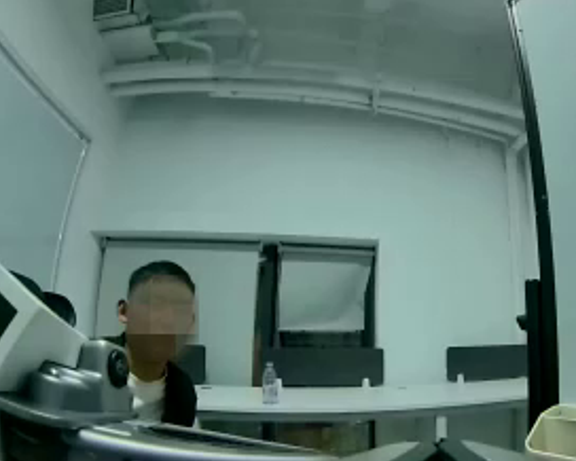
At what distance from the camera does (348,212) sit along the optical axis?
237.4 cm

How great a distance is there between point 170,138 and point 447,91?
214.3 centimetres

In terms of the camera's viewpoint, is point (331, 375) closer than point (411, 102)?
Yes

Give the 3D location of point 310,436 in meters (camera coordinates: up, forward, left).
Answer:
(-1.534, 2.199, -0.055)

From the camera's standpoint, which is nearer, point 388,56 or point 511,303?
point 511,303

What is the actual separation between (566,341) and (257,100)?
109.43 inches

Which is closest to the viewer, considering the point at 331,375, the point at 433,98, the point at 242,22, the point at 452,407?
the point at 452,407

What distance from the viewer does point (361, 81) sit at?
2.226m

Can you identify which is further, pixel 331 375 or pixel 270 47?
pixel 270 47

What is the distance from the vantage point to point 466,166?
2.334m

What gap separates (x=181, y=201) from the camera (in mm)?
2595

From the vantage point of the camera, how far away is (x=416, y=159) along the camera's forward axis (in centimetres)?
240.1

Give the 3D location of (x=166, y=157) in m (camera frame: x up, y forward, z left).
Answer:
(0.565, 2.711, 0.959)

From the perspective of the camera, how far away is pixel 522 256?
6.605 feet

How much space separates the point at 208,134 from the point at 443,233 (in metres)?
1.975

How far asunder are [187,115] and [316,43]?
1142mm

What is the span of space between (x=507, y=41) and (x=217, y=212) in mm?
2701

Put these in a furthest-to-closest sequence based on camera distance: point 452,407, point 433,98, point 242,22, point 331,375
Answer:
point 242,22 → point 433,98 → point 331,375 → point 452,407

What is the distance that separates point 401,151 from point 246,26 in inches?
58.22

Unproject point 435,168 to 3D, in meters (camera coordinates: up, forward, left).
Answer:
(0.532, 2.363, -1.106)

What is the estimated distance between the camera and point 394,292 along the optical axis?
2162 mm

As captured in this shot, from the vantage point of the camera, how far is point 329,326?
2.402 metres

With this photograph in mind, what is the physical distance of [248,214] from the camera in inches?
97.93
